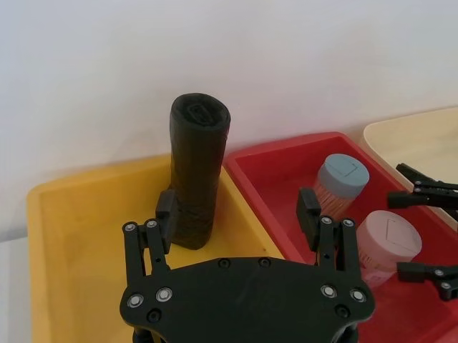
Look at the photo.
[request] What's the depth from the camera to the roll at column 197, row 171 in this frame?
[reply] Depth: 0.222 metres.
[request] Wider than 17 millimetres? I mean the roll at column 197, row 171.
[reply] Yep
